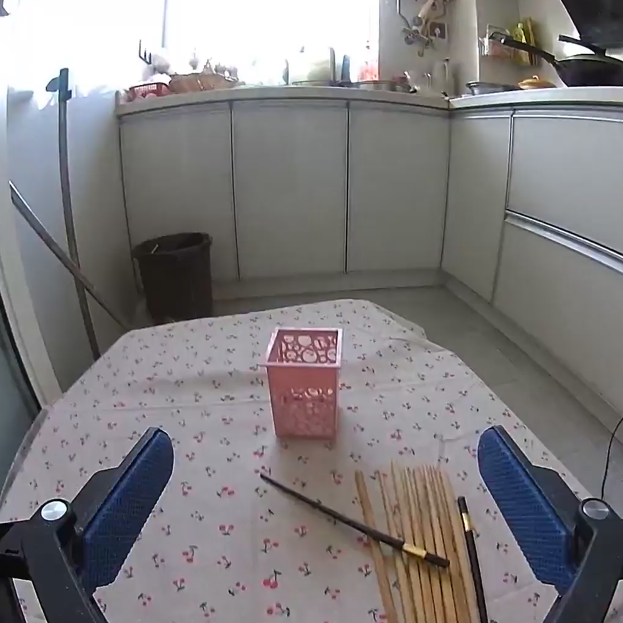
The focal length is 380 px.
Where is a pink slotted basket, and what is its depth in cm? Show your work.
Pixel: (315, 406)
Edges: (300, 437), (304, 328)
Span in pixels = sqrt((304 - 300)**2 + (437 - 328)**2) = 109 px
Real span ~ 12.1 cm
Depth = focal length * real span / span in pixels = 380 * 12.1 / 109 = 42.2 cm
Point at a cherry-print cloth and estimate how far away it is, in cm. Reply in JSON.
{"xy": [241, 591], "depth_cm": 23.9}
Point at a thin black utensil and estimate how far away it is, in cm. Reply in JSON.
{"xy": [373, 533], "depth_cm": 28.7}
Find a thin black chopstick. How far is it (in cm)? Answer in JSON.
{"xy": [461, 503], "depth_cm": 31.3}
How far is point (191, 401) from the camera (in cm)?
45.9
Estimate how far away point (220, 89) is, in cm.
104.0
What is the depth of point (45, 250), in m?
0.637
